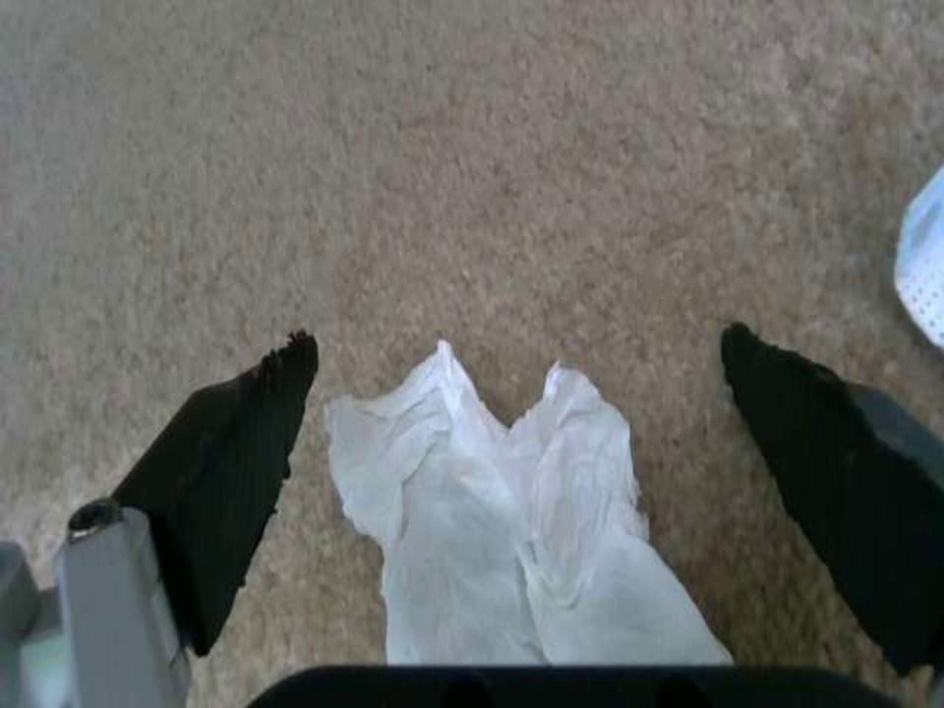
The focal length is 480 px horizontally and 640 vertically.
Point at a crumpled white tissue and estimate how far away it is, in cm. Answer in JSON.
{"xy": [510, 522], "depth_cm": 11.8}
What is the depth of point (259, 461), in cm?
9.4
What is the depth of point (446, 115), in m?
0.161
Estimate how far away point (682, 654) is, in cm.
10.2
